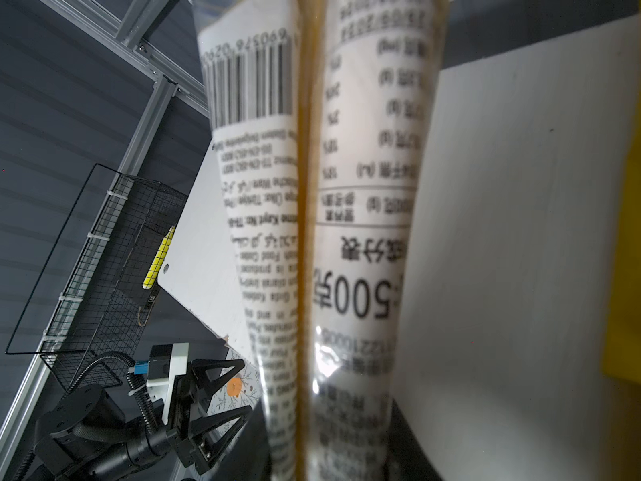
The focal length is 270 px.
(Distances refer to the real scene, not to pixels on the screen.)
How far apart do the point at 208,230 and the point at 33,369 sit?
552 mm

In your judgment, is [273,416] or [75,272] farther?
[75,272]

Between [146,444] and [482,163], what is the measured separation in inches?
18.26

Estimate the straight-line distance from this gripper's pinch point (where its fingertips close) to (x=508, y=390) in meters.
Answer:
0.07

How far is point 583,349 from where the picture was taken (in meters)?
0.09

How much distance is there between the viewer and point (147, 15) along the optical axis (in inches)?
18.17

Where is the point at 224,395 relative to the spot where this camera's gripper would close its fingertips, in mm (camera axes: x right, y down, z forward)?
(-257, 339, 641)

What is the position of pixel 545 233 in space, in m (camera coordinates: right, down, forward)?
(0.087, -0.002, 0.101)

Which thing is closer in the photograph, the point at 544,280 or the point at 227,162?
the point at 227,162

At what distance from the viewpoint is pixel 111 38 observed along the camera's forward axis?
21.46 inches

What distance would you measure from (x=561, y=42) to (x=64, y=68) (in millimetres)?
751

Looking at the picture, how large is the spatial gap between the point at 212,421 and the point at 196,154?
0.58m

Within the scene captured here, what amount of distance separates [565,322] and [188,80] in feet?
2.53

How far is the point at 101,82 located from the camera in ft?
1.83

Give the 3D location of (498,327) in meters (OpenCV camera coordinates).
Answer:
(0.069, 0.031, 0.103)

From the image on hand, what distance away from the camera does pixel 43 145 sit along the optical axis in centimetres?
51.6

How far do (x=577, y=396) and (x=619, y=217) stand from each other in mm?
58

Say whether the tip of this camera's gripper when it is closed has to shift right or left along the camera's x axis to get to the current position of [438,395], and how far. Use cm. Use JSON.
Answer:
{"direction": "right", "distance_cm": 4.6}

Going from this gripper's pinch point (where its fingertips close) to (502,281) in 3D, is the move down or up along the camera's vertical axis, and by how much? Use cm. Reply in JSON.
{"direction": "up", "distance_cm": 3.3}

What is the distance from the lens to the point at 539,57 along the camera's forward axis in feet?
0.40

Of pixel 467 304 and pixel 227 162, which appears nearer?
pixel 227 162

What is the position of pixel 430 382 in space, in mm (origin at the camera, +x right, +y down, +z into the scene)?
(46, 56, 113)

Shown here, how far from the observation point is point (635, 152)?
0.09 metres

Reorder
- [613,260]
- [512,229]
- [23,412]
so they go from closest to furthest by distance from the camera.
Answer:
[613,260] → [512,229] → [23,412]

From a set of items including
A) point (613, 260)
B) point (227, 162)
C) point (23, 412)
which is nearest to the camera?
point (227, 162)

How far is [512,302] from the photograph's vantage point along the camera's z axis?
0.335ft

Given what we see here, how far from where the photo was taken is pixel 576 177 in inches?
3.93
